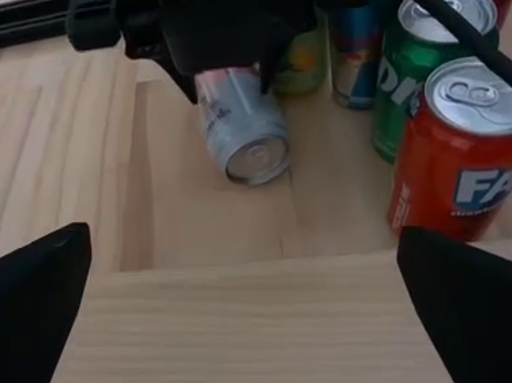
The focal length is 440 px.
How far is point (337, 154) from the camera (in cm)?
36.1
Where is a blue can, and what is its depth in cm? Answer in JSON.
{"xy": [357, 23], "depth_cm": 31.6}
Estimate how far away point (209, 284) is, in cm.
27.2
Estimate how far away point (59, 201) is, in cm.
39.0
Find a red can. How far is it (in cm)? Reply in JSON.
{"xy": [474, 131], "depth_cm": 21.3}
